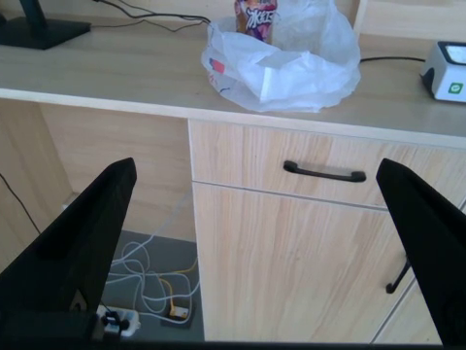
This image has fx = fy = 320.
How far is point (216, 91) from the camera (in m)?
0.483
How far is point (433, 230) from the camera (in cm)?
9.6
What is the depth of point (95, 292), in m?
0.092
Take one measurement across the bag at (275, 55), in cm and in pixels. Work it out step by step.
Actual size ≈ 22.2 cm
Edge pixels: (202, 55), (359, 55)
Size in the image = 359 − 202 = 157 px
